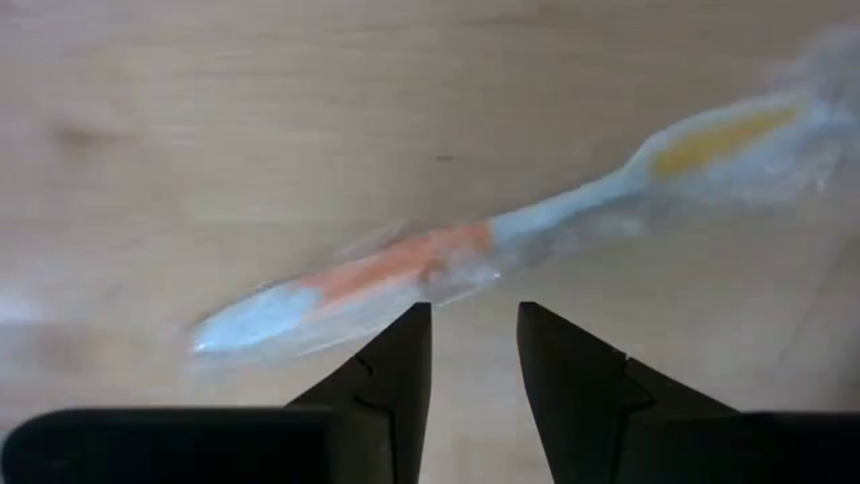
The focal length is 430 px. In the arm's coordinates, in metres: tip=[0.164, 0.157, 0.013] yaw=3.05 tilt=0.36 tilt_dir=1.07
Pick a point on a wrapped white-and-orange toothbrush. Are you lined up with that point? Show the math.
Wrapped white-and-orange toothbrush: pixel (444, 262)
Going straight down, the gripper lands at: (478, 272)
Error right in the picture ~ -0.010 m
Error up in the picture ~ 0.001 m
Picture right, in the arm's axes = (cos(yaw), sin(yaw)) = (cos(3.05), sin(3.05)) = (-0.996, 0.091)
Picture up, in the arm's axes = (-sin(yaw), cos(yaw)) = (-0.091, -0.996)
Move = error right * picture right + error up * picture up = -0.010 * (-0.996, 0.091) + 0.001 * (-0.091, -0.996) = (0.010, -0.002) m
Goal = tip + move = (0.164, 0.157) + (0.010, -0.002) = (0.174, 0.155) m
Distance to move = sqrt(0.010**2 + (-0.002)**2) = 0.010 m
Lined up (within 0.02 m)? 0.010 < 0.02, so yes
